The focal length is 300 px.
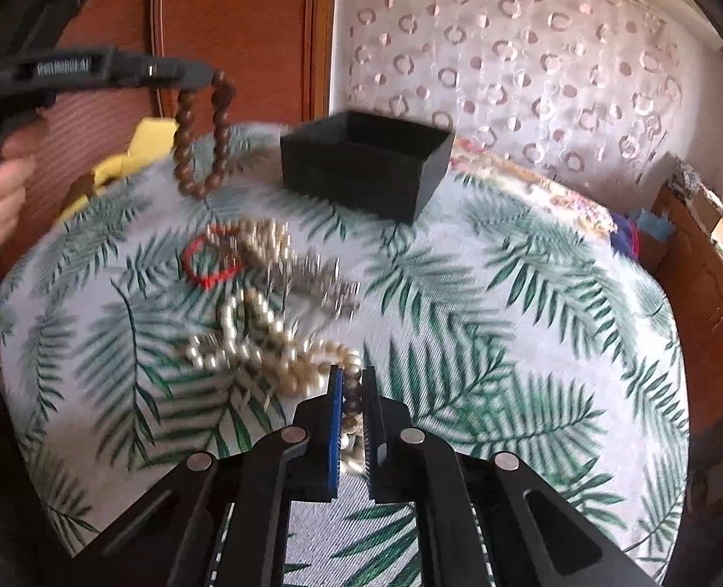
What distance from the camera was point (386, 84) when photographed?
1.788m

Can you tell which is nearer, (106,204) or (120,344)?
(120,344)

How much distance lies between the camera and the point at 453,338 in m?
0.169

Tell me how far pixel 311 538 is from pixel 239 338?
110 mm

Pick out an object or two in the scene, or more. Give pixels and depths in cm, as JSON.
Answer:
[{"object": "black box", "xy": [369, 161], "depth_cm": 21.2}]

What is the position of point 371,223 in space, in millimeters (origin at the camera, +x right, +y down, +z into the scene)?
(8, -56, 239)

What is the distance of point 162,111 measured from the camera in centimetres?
64.6

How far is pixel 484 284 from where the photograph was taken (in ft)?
0.662

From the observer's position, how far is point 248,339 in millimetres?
158

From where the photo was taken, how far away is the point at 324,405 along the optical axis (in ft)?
0.305

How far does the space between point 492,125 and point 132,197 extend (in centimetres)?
203.1

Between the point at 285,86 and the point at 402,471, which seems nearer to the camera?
the point at 402,471

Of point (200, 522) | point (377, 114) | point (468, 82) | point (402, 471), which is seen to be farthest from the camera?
point (468, 82)

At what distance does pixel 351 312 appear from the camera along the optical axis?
177mm

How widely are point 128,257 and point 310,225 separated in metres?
0.160

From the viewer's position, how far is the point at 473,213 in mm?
266

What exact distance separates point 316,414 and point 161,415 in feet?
0.320

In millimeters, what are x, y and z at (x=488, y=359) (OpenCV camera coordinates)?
(73, 37, 160)
